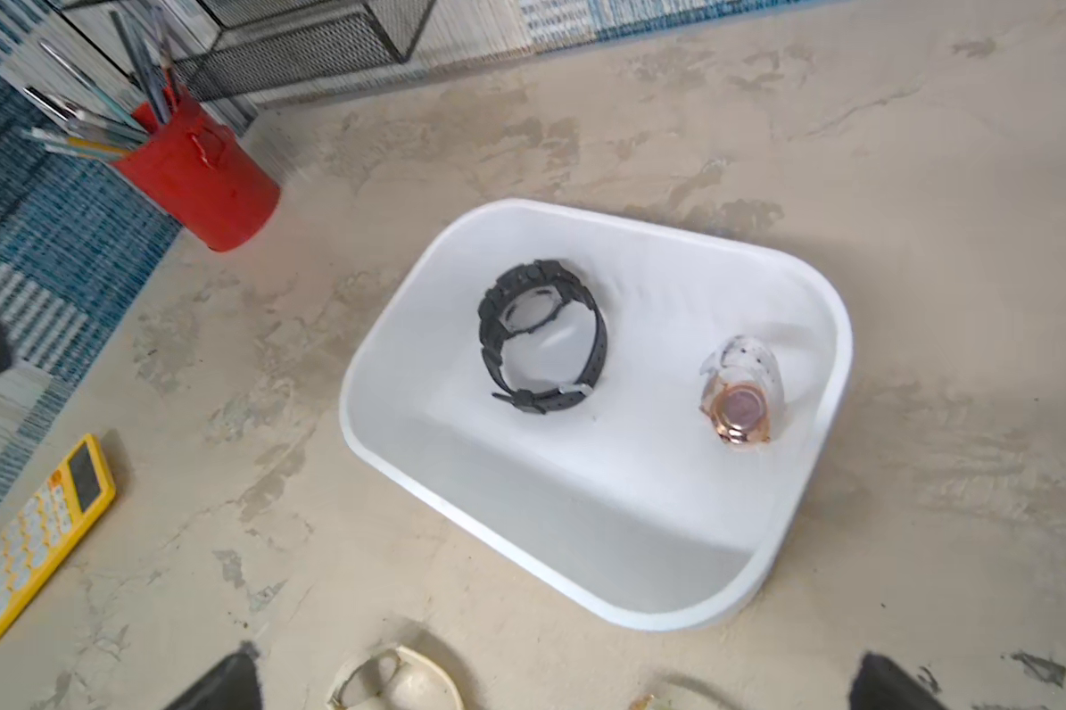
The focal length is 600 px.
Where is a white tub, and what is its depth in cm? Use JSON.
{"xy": [647, 515], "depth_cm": 30.5}
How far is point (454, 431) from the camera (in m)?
0.381
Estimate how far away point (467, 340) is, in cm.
41.2
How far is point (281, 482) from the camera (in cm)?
42.0
